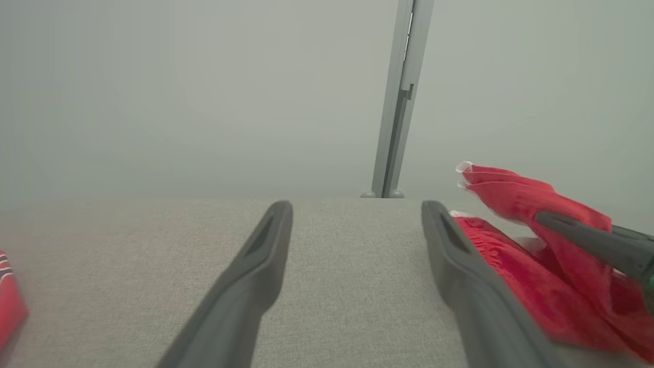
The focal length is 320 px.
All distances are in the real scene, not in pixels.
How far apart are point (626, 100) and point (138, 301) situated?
3.601ft

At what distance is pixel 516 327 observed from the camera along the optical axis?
0.06m

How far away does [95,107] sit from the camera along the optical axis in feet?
2.10

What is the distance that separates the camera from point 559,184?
835 millimetres

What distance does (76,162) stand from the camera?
26.68 inches

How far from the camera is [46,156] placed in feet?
2.19

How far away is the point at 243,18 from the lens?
606 mm

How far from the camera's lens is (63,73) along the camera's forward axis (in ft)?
2.00

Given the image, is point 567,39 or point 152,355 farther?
point 567,39

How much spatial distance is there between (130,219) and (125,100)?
0.36m

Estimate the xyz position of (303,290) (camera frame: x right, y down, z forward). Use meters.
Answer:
(-0.020, 0.092, 0.285)

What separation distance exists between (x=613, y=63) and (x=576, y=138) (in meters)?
0.20

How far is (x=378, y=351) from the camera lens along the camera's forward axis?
0.759ft

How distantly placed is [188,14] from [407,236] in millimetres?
540

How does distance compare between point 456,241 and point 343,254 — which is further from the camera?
point 343,254

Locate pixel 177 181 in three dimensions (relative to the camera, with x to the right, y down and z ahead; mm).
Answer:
(-313, -5, 719)

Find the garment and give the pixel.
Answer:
(521, 199)

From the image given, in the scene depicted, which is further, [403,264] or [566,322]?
[403,264]
